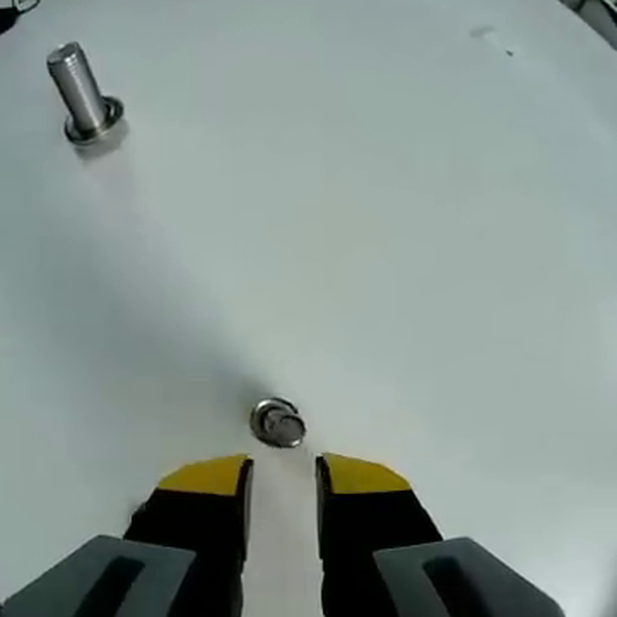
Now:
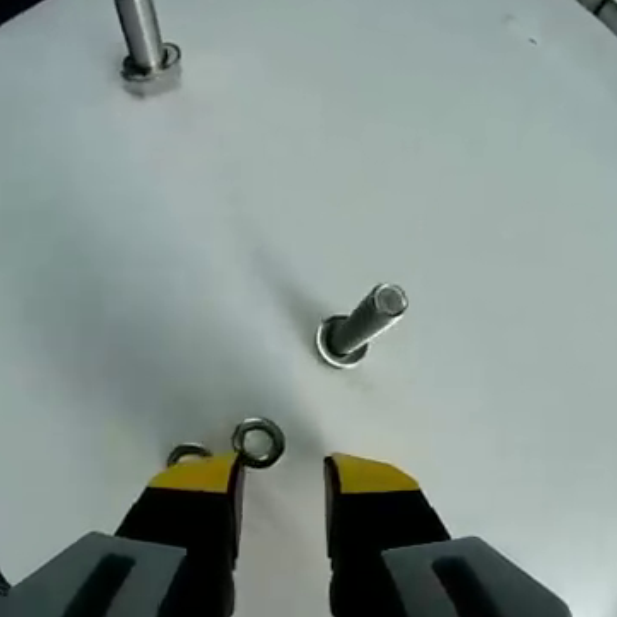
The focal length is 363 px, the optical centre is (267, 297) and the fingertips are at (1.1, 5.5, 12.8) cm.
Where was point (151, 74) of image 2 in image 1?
[94, 135]
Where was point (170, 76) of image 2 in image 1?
[115, 133]
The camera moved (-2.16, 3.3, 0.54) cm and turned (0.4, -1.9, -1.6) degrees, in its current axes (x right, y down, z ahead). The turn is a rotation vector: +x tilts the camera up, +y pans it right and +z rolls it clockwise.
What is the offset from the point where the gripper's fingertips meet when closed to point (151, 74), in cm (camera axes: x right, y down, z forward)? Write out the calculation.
Match in image 1: (94, 135)
Lens distortion: too large to triangulate
Depth by eye ≈ 16.3 cm
Right of the camera ≈ -6.3 cm
Down from the camera ≈ -12.2 cm
From the fingertips = (right, down, depth) - fingertips = (-6.3, -12.2, 16.3) - (1.1, 5.5, 12.8) = (-7.4, -17.7, 3.5) cm
If I closed now, would that point be between the fingertips? no
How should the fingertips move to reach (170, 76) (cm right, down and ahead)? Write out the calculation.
Match in image 1: (115, 133)
Lens distortion: too large to triangulate
Depth by eye ≈ 16.9 cm
Right of the camera ≈ -5.4 cm
Down from the camera ≈ -12.3 cm
From the fingertips = (right, down, depth) - fingertips = (-5.4, -12.3, 16.9) - (1.1, 5.5, 12.8) = (-6.5, -17.8, 4.1) cm
If I closed now, would that point be between the fingertips? no
